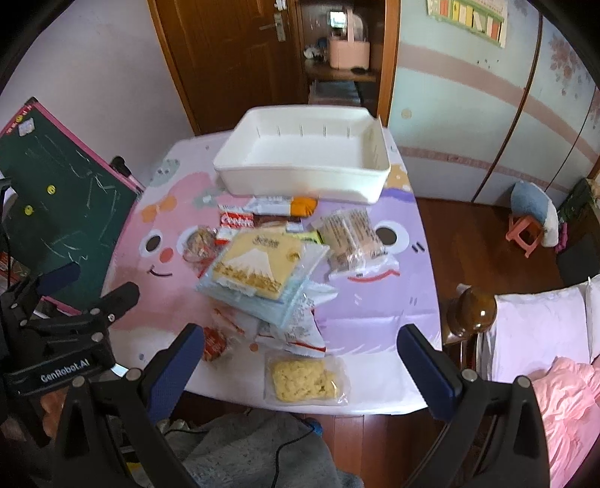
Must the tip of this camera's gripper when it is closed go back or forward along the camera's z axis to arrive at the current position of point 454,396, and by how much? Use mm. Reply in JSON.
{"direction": "back", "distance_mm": 73}

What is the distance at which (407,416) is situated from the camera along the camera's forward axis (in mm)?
732

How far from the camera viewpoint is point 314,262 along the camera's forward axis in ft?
0.953

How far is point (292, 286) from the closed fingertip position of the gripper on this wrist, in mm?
140

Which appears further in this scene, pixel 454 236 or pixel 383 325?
pixel 454 236

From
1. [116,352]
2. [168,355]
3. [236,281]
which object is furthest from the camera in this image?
[116,352]

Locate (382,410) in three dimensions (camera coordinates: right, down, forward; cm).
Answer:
(11.2, 20.9, 25.0)

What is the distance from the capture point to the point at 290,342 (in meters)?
0.272

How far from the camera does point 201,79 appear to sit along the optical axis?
1109 millimetres

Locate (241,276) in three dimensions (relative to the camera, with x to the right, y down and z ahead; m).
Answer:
(-0.074, 0.022, 0.279)

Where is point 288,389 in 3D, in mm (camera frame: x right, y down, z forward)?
(-15, 162, 250)

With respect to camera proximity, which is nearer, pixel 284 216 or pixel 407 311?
pixel 407 311

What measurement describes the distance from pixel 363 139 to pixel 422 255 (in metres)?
0.334

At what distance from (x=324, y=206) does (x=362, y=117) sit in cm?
26.6

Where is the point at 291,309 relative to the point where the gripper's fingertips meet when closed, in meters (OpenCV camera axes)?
(-0.011, 0.020, 0.124)

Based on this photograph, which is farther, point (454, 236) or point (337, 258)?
point (454, 236)

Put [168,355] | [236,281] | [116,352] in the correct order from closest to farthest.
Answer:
[168,355] → [236,281] → [116,352]

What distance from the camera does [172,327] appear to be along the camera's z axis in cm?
32.7

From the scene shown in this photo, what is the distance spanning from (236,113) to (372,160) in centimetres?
140.0

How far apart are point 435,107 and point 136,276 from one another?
1.230 metres

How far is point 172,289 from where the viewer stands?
361mm

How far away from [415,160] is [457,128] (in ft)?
1.010

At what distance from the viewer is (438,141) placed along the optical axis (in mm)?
890

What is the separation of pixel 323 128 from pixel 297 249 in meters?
0.380

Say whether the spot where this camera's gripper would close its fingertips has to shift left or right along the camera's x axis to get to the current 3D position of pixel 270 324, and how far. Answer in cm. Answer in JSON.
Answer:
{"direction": "left", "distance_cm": 3.7}

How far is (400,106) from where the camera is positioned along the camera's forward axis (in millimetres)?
765

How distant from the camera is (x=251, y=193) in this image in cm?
43.1
